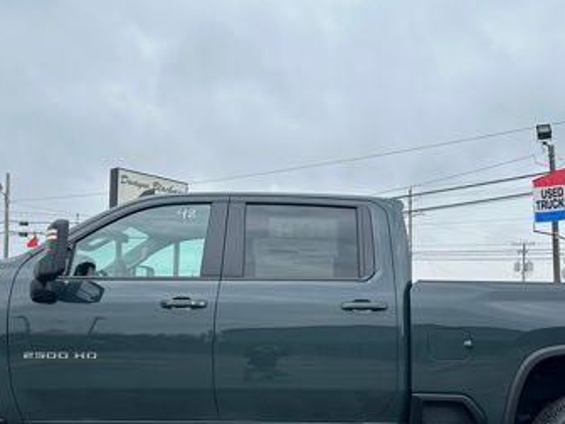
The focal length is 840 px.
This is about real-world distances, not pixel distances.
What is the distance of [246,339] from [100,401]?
3.12ft

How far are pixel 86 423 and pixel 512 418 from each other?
253 centimetres

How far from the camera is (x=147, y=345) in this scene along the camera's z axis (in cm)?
492

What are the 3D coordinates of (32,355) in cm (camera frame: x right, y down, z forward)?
(-148, 85, 494)

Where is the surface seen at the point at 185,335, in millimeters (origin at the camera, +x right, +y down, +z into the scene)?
(-569, 729, 4916)

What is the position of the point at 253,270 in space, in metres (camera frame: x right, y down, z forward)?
(-0.18, 0.36, 5.16)

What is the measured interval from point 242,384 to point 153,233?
113cm

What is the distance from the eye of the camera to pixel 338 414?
4934 millimetres

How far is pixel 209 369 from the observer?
489 centimetres

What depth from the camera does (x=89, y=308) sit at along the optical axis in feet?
16.4

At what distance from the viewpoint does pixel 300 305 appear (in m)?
4.98

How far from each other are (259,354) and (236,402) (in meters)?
0.32

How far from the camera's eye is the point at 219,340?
491 centimetres

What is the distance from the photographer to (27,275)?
5099 mm

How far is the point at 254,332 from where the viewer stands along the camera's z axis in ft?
16.1

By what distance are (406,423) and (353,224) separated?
4.17 ft

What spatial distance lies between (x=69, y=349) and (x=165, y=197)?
44.5 inches

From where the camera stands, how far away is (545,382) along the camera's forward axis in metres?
5.21
